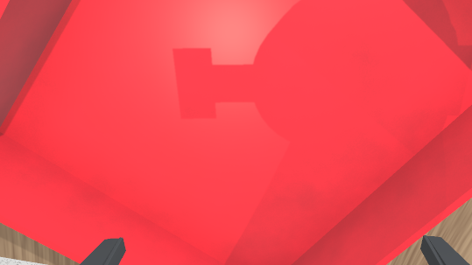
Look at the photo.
fingertips to the bin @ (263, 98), forward component along the gripper's pointing direction only? Answer: I'd say 12.6 centimetres.
fingertips to point (45, 200), forward component along the gripper's pointing direction only? Answer: I'd say 9.1 centimetres.
fingertips to point (96, 142), forward component along the gripper's pointing direction only? Answer: I'd say 12.5 centimetres.
Which way to point (96, 142) from the tool tip, left or right? Answer: Left, no doubt.
how far left or right do the fingers have to go to be in line with the bin Answer: From here, 0.6 centimetres left.
How far should the hand move laterally to line up with point (45, 200)? Answer: 14.8 centimetres left, roughly.
